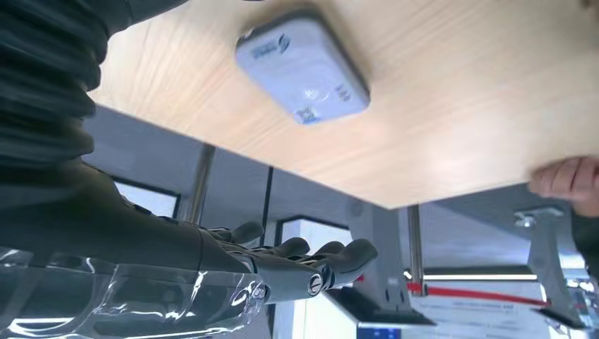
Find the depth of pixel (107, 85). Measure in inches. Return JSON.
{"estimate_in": 14.8}

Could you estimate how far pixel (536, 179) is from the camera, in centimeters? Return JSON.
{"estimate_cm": 47.2}

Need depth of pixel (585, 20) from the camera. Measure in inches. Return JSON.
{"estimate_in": 9.6}

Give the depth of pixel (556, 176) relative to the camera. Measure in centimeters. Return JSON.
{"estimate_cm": 44.1}

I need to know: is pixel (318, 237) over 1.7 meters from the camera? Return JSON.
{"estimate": true}

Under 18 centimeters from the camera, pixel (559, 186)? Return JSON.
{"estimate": false}

